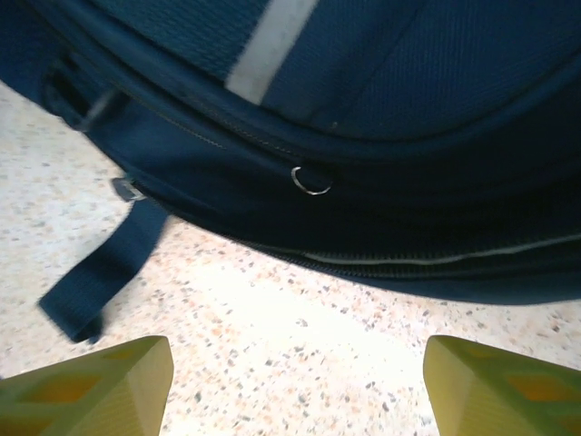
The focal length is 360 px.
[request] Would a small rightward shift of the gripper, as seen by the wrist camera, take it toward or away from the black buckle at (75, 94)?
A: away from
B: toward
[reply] A
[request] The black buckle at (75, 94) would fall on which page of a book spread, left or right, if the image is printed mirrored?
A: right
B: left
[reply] A
